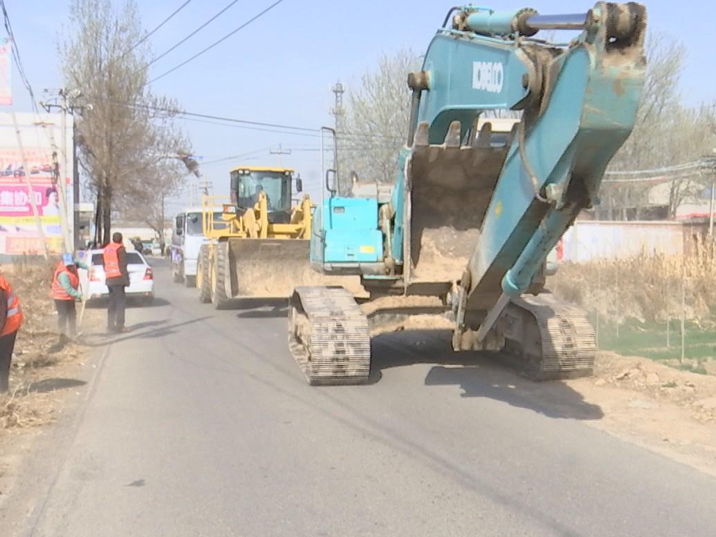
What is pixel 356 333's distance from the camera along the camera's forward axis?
34.0 ft

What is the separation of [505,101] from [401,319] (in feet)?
13.0

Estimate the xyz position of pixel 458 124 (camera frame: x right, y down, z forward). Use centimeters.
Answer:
(104, -149, 960)

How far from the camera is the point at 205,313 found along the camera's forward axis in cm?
2109

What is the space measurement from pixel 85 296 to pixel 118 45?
2259cm

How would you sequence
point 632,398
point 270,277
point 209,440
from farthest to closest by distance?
1. point 270,277
2. point 632,398
3. point 209,440

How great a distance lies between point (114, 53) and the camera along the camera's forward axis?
41149 millimetres

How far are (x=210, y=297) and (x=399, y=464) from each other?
1685 cm

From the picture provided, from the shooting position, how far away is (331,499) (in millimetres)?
6183

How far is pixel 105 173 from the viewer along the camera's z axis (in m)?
42.2

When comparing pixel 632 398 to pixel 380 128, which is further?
pixel 380 128

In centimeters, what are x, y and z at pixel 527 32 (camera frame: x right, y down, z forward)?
(140, -194, 763)

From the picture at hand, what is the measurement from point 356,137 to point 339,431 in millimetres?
32814

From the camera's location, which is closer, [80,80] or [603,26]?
[603,26]

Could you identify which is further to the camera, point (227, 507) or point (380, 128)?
point (380, 128)

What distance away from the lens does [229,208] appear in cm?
2328

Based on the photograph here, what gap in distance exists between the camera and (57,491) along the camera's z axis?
662 centimetres

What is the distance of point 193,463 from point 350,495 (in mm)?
1549

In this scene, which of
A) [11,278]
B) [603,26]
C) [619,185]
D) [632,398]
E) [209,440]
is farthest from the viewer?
[619,185]

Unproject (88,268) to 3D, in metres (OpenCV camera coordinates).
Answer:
(-6.37, 0.01, 22.25)

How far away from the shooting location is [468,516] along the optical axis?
573 centimetres

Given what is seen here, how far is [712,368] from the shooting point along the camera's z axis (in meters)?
12.2

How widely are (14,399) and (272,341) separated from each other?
6.17m
